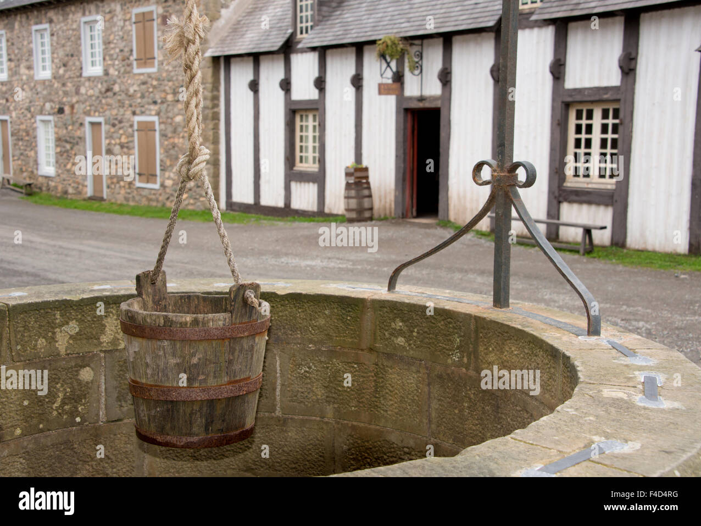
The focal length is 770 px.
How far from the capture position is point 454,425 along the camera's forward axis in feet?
13.4

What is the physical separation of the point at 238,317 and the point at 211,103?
1627cm

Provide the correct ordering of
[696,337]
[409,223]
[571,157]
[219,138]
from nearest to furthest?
[696,337]
[571,157]
[409,223]
[219,138]

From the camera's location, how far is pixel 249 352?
322cm

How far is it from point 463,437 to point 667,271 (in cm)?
758

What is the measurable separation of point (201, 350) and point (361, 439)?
1.73m

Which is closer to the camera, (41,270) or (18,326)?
(18,326)

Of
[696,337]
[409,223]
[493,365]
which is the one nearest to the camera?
[493,365]

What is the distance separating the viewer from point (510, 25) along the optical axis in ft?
12.8

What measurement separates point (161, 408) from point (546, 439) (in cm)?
160

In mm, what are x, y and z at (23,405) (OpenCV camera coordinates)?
(-1717, 750, 4058)

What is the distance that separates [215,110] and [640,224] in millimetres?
10749

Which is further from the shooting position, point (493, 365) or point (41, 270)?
point (41, 270)

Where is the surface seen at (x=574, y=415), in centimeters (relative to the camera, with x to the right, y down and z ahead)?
(73, 50, 252)

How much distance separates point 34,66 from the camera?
23489 millimetres

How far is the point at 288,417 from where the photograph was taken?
4.65 m

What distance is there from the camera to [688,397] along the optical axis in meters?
2.70

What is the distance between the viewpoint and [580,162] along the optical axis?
12753 mm

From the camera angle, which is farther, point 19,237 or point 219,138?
point 219,138

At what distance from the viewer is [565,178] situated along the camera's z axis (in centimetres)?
1286

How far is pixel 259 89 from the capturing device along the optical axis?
58.7 feet

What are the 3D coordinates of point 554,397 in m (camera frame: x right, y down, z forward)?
(0.88, 0.58, 3.35)

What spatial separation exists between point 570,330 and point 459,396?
0.73 meters
